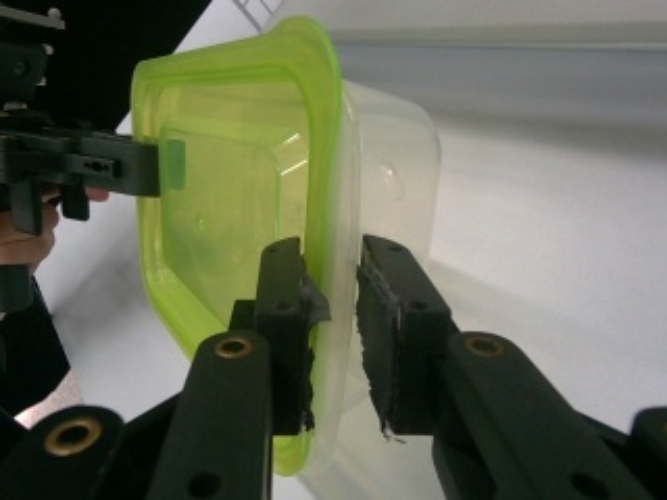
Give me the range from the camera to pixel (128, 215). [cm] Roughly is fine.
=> It's roughly 37 centimeters from the lens.
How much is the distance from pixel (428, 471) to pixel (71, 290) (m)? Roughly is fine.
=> Just about 0.33 meters.
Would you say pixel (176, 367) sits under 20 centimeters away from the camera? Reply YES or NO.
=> NO.
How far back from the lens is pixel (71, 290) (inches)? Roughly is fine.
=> The depth is 14 inches.
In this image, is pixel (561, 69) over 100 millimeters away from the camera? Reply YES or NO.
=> YES.
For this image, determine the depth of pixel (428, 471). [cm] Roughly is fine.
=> I'd say 16 centimeters.
